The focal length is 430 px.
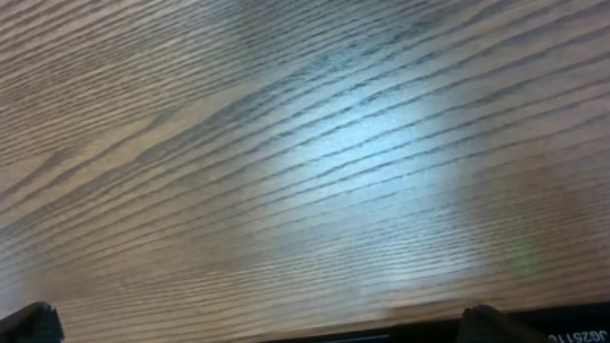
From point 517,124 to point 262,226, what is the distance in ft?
0.467

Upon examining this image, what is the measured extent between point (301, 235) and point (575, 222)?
0.473ft

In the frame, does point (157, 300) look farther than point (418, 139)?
Yes

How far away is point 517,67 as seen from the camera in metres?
0.187

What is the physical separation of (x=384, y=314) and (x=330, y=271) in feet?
0.183

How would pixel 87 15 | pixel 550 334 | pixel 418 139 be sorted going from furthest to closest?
pixel 550 334 > pixel 418 139 > pixel 87 15

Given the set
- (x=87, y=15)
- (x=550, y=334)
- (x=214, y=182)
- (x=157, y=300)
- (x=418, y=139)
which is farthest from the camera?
(x=157, y=300)

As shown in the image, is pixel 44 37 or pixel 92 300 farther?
pixel 92 300

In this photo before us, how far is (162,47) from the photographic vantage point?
0.618ft

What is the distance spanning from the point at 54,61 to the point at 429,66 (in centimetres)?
17.4

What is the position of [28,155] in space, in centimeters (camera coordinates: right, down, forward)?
(-16.1, -0.9, 23.2)

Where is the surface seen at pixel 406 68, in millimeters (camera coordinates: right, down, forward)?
(43, -44, 190)

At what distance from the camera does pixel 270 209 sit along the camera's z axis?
0.245 m

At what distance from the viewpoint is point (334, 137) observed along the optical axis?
0.699 feet

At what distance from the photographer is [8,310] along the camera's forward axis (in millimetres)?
335

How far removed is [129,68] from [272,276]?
0.522 feet

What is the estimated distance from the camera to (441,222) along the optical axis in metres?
0.243

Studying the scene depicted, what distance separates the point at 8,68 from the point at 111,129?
57 mm

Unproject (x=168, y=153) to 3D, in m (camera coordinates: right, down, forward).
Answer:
(-0.074, -0.010, 0.224)

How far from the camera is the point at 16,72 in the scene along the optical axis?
0.199 m

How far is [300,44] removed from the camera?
0.185 meters

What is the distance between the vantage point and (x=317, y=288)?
0.938 ft
